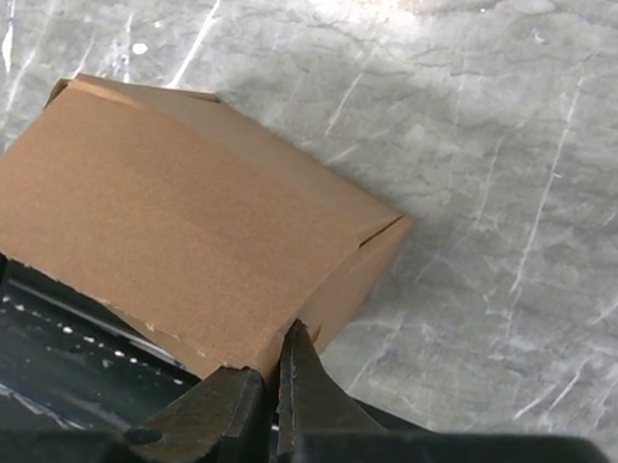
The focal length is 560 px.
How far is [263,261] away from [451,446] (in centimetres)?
11.2

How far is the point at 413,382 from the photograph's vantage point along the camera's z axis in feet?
0.852

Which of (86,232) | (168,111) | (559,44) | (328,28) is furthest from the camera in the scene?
(328,28)

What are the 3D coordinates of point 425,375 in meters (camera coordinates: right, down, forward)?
(0.055, 0.067, 0.257)

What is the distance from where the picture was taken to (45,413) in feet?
1.134

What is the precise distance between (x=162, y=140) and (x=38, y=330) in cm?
23.6

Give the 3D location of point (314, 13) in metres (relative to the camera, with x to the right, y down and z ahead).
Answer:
(0.002, -0.094, 0.245)

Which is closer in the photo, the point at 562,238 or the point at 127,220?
the point at 127,220

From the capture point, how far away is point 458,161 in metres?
0.235

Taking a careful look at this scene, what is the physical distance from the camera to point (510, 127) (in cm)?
22.6

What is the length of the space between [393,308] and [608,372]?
0.093 metres

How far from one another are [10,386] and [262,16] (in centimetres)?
28.3

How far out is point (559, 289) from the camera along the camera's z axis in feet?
0.755

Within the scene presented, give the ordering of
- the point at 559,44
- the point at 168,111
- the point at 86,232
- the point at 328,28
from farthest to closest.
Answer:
the point at 328,28 → the point at 559,44 → the point at 168,111 → the point at 86,232

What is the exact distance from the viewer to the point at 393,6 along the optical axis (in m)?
0.233

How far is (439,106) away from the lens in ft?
0.767

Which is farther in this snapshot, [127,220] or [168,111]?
[168,111]

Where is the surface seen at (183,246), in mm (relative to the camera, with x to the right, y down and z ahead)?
(-32, 4, 140)

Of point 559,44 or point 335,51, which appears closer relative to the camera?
point 559,44

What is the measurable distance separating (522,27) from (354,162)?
85 mm

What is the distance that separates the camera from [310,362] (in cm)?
11.0

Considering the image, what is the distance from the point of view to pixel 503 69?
22.3 cm

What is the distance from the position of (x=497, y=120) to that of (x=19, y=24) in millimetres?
253
